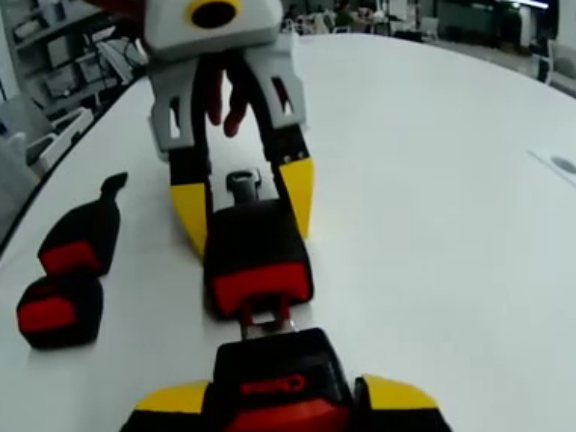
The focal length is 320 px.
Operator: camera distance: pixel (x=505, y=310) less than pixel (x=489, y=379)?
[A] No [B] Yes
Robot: [A]
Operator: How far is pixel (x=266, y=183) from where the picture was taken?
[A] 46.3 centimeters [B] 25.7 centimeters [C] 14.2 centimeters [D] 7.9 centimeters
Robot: [B]
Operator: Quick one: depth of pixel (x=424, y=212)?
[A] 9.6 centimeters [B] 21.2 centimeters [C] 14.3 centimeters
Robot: [B]
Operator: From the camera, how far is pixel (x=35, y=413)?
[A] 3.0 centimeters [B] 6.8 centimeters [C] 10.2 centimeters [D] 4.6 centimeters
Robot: [C]
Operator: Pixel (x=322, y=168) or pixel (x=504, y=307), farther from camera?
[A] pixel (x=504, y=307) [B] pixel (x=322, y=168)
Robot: [B]
